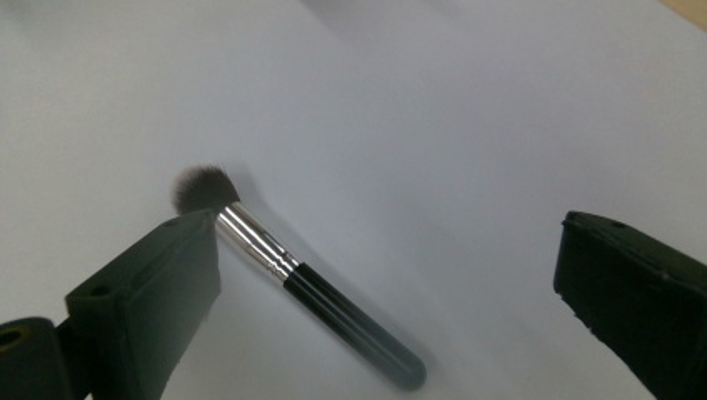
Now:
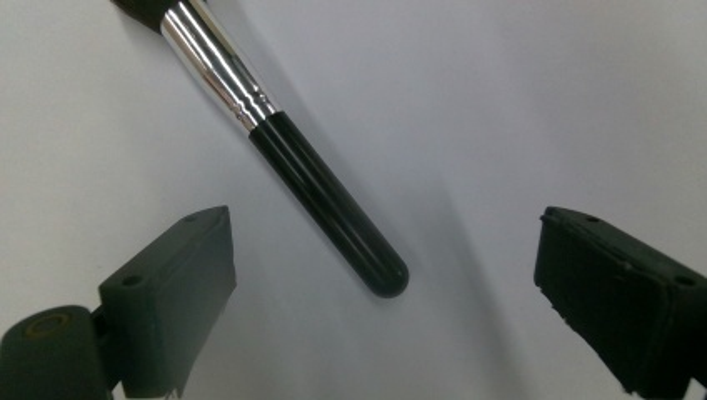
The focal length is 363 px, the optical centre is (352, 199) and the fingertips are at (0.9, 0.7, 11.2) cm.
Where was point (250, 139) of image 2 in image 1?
[285, 287]
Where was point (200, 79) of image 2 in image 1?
[243, 252]
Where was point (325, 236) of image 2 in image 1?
[352, 352]
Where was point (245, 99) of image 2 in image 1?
[277, 259]
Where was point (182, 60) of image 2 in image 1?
[228, 242]
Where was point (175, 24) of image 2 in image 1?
[223, 221]
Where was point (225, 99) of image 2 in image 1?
[262, 262]
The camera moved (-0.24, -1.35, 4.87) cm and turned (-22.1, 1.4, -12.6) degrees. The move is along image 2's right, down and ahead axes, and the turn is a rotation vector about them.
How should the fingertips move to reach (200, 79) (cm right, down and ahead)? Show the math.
Match in image 1: (243, 252)
Lens distortion: small
Without the rotation = (243, 252) rotated by (22.1, -1.4, 12.6) degrees = (236, 83)
Shift in x = 236 - 200 = 36 px
Pixels from centre = 236 - 352 = -116 px
Depth = (focal length · move right - pixels from centre · move ahead) / shift = (363 · (-0.24) - (-116) · 4.87) / 36 = (-87.12 - (-564.92)) / 36 = 477.8 / 36 = 13.3 cm
Right of the camera = (x - centre x) · depth / focal length = (200 - 352) · 13.3 / 363 = -5.6 cm
Down from the camera = (y - centre y) · depth / focal length = (79 - 199) · 13.3 / 363 = -4.4 cm
From the fingertips = (right, down, depth) - fingertips = (-5.6, -4.4, 13.3) - (0.9, 0.7, 11.2) = (-6.5, -5.1, 2.1) cm
Between the fingers? no
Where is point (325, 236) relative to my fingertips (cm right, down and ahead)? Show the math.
Match in image 1: (352, 352)
Lens distortion: small
Without the rotation = (352, 352) rotated by (22.1, -1.4, 12.6) degrees = (327, 201)
Shift in y = 201 - 236 = -35 px
Pixels from centre = 201 - 199 = 2 px
Depth = (focal length · move down - pixels from centre · move ahead) / shift = (363 · (-1.35) - 2 · 4.87) / (-35) = (-490.05 - 9.74) / (-35) = -499.79 / (-35) = 14.3 cm
Right of the camera = (x - centre x) · depth / focal length = (325 - 352) · 14.3 / 363 = -1.1 cm
Down from the camera = (y - centre y) · depth / focal length = (236 - 199) · 14.3 / 363 = 1.5 cm
From the fingertips = (right, down, depth) - fingertips = (-1.1, 1.5, 14.3) - (0.9, 0.7, 11.2) = (-2.0, 0.8, 3.1) cm
Between the fingers? no
